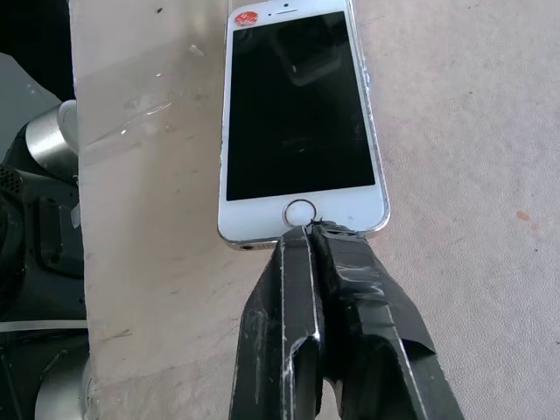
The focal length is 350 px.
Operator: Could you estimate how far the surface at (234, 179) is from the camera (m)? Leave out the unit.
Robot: 0.133
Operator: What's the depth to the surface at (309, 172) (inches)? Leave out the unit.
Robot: 5.2
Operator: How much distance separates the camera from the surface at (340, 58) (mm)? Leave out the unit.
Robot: 155
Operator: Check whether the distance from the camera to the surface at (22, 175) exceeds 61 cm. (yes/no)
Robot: no
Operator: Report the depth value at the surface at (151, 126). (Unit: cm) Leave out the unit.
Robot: 17.5
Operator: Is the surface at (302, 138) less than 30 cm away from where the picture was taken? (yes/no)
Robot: yes
